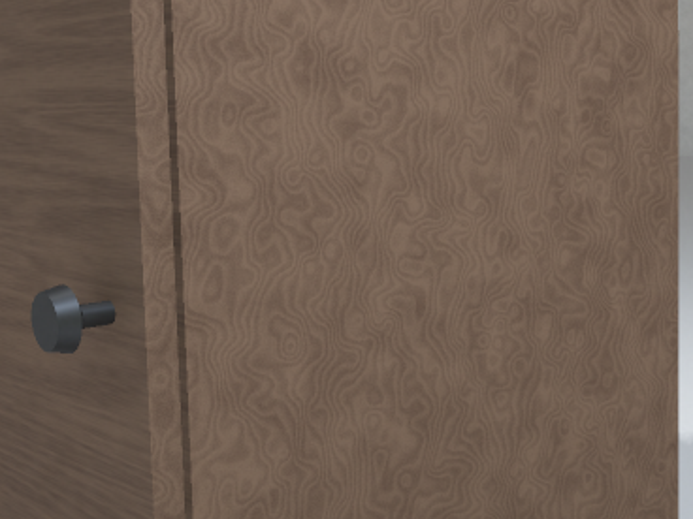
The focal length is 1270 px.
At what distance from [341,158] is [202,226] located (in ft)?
0.244

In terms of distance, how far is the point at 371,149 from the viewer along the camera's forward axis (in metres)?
0.561

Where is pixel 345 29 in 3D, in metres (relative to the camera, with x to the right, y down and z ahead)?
(0.000, -0.099, 0.546)

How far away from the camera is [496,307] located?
618mm

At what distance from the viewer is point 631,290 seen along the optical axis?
2.236 ft

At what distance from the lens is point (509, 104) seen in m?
0.611

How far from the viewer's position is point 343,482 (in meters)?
0.568

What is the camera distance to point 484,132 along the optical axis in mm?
603

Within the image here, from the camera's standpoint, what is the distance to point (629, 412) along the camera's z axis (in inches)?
27.15

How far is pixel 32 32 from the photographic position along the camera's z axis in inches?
21.93

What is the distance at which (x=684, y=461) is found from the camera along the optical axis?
0.919 metres

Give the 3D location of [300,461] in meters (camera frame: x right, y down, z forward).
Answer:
(-0.020, 0.087, 0.552)

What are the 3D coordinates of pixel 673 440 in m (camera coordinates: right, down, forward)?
(0.186, 0.104, 0.716)
